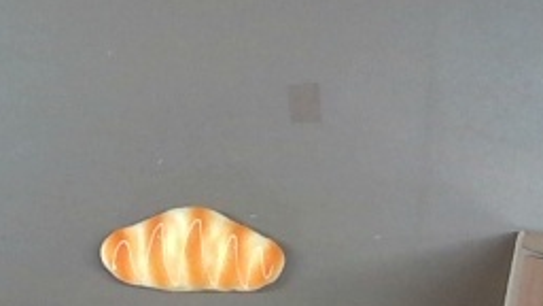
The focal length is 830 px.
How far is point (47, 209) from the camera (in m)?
0.634
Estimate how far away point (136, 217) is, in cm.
63.5
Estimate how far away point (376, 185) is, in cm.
63.4
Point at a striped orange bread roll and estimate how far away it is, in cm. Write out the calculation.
Location: (191, 253)
Edge pixels: (100, 249), (283, 249)
Apparent size = 283 - 100 = 183 px
Actual size ≈ 13.5 cm
Depth = focal length · actual size / apparent size = 830 · 13.5 / 183 = 61.2 cm
